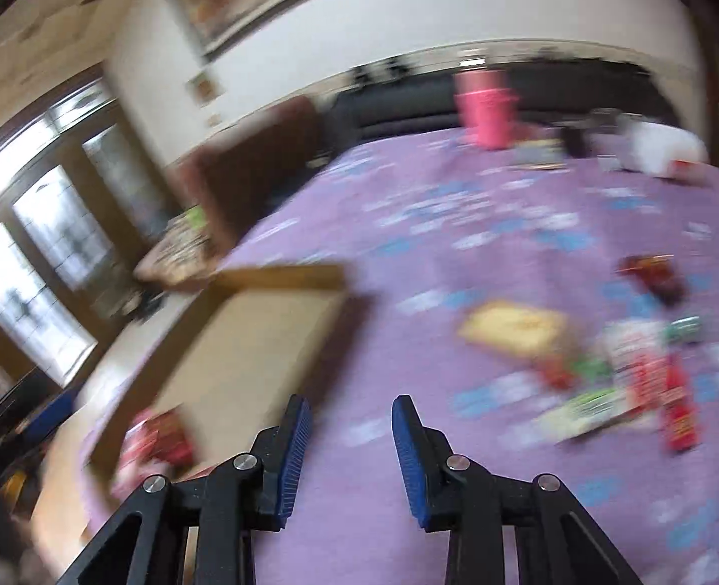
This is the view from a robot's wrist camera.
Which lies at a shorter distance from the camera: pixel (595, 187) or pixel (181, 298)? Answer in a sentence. Depth-wise, of pixel (595, 187) and pixel (181, 298), the nearer is pixel (595, 187).
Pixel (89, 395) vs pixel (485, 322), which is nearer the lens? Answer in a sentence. Of pixel (89, 395) and pixel (485, 322), the camera is closer to pixel (485, 322).
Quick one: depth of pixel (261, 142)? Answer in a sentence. The photo places pixel (261, 142) at a depth of 1.381 meters.
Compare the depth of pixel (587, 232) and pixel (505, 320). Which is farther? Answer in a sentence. Checking pixel (587, 232) against pixel (505, 320), the farther from the camera turns out to be pixel (587, 232).
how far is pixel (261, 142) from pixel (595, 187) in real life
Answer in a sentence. From pixel (595, 187) to pixel (261, 142) it is 1.481 meters.
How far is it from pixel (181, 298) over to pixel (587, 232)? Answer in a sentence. The distance of pixel (181, 298) from pixel (587, 232) is about 2.667 meters.
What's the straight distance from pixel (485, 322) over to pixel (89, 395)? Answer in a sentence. The 3D distance between pixel (485, 322) and pixel (89, 395) comes to 3.131 meters.
